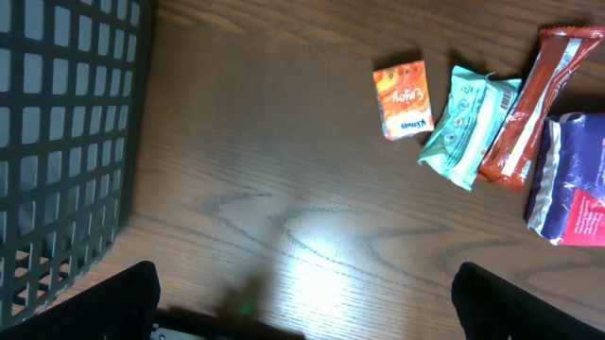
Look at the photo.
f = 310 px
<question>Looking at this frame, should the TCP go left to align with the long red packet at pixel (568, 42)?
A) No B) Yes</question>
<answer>A) No</answer>
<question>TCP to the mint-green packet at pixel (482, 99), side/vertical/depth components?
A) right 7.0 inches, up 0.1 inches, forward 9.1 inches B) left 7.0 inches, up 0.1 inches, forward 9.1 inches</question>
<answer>A) right 7.0 inches, up 0.1 inches, forward 9.1 inches</answer>
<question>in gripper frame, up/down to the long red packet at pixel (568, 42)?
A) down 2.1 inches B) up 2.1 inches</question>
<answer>B) up 2.1 inches</answer>
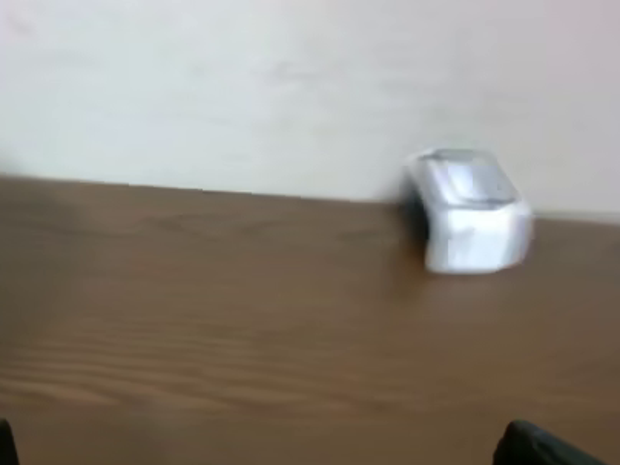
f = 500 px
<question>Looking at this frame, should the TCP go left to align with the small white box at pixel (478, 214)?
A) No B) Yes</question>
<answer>A) No</answer>
